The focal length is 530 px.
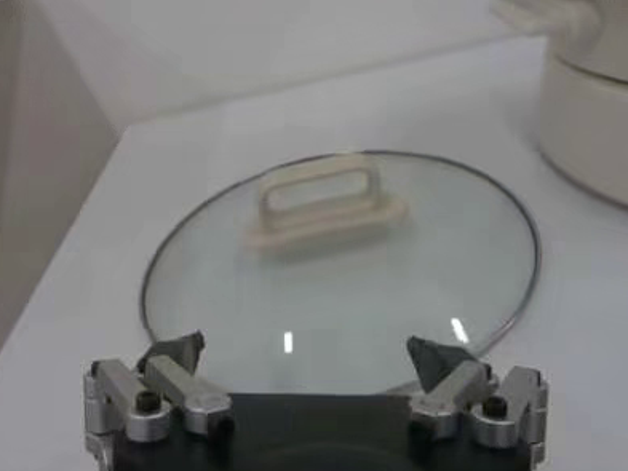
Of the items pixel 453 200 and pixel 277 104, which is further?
pixel 277 104

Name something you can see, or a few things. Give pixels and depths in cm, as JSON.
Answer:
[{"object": "cover", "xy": [341, 249], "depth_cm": 38.3}]

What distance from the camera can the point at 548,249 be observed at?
349 mm

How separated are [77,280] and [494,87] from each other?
0.451 meters

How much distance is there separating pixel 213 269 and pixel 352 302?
11.2cm

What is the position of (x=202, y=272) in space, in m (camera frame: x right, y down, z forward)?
(-0.084, 0.027, 0.389)

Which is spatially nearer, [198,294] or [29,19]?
[198,294]

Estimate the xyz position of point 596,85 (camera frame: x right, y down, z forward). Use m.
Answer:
(0.178, -0.095, 0.336)

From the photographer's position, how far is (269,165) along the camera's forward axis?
0.511 meters

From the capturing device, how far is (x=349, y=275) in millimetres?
361

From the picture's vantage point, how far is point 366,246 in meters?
0.381

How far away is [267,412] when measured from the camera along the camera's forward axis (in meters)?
0.157

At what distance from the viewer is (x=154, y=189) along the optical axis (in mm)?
514

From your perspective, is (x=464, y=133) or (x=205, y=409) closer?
(x=205, y=409)

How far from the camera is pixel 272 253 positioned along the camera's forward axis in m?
0.392

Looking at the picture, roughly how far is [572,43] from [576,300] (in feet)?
0.515

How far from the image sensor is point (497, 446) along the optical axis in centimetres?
14.5

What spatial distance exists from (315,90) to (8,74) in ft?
1.312
